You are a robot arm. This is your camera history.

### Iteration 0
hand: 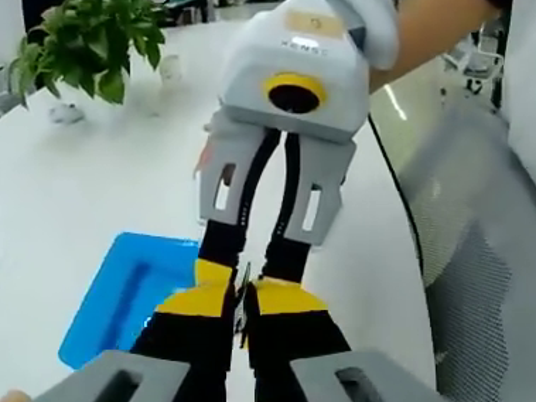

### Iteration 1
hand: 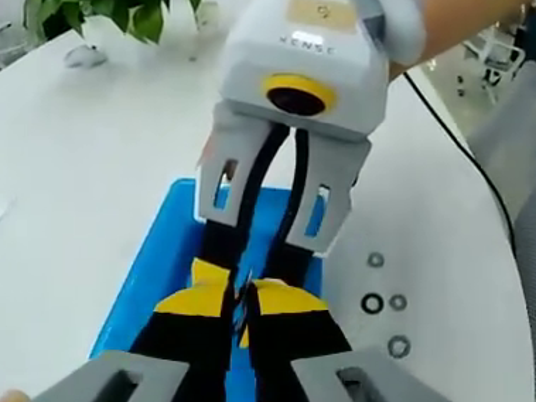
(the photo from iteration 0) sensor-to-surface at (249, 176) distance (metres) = 0.169
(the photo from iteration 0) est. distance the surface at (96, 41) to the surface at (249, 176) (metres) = 0.477
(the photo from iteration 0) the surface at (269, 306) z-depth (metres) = 0.097
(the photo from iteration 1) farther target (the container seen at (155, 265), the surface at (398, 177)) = surface at (398, 177)
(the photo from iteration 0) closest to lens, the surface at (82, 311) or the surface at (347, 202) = surface at (82, 311)
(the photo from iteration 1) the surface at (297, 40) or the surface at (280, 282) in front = surface at (297, 40)
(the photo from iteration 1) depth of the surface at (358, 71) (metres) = 0.089
